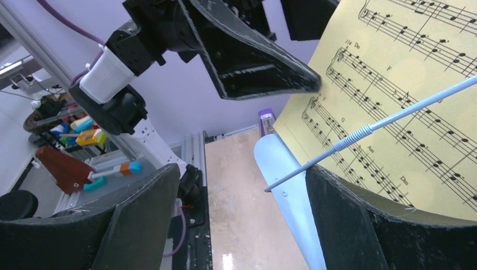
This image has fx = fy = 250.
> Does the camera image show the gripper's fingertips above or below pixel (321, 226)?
In the camera image, the gripper's fingertips are above pixel (321, 226).
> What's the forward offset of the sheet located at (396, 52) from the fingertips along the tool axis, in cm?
Around 6.1 centimetres forward.
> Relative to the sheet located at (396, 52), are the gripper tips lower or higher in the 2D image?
In the 2D image, the gripper tips appear lower than the sheet located at (396, 52).
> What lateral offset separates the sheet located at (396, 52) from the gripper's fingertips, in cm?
I'd say 9.9 centimetres to the right.
